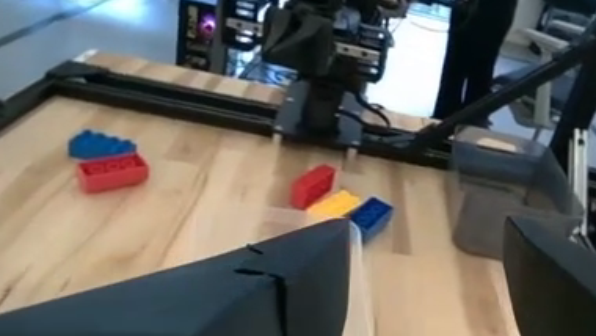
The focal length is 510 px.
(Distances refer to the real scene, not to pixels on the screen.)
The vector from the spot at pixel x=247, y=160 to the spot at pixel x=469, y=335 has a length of 35.7 cm.
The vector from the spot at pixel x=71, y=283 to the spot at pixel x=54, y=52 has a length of 277.5 cm.
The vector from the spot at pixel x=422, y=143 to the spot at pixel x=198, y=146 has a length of 31.8 cm.
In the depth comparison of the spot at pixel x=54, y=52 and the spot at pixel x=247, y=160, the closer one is the spot at pixel x=247, y=160.
